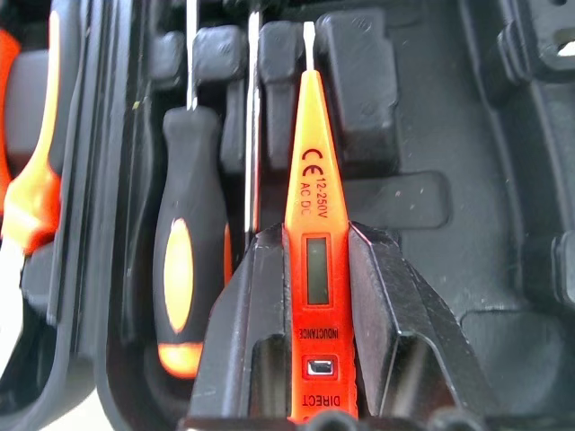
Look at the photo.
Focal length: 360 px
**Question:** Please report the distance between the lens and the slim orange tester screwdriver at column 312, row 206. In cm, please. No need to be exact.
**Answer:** 9

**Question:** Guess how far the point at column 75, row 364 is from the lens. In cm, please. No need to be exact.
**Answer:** 10

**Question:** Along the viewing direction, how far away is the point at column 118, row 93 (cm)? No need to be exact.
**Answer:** 12

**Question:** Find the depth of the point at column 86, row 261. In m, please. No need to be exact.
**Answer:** 0.11

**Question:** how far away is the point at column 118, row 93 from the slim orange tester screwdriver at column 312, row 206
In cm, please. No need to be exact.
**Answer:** 8

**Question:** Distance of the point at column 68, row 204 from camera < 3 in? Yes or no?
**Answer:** no

